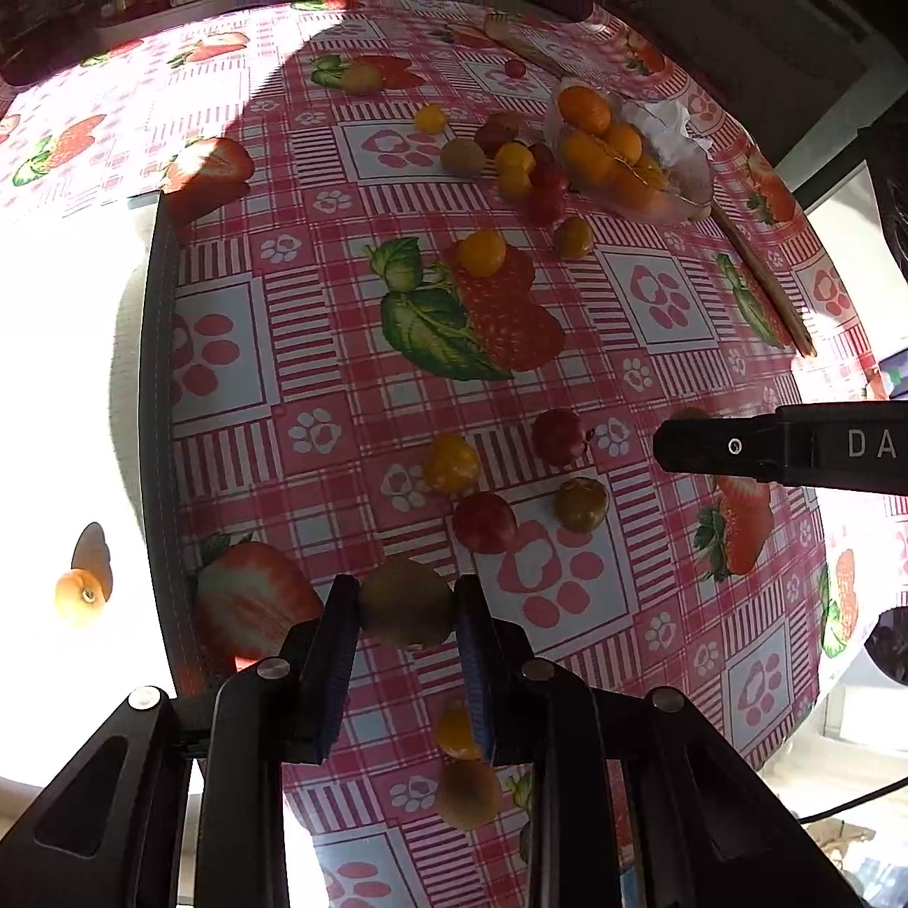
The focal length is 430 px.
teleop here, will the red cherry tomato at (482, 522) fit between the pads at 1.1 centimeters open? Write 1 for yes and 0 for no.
0
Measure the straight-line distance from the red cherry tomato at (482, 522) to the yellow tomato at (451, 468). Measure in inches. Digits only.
0.8
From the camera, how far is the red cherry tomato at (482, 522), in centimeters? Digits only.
14.8
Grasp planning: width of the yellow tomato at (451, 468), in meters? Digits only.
0.019
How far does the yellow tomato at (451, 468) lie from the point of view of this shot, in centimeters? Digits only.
14.9
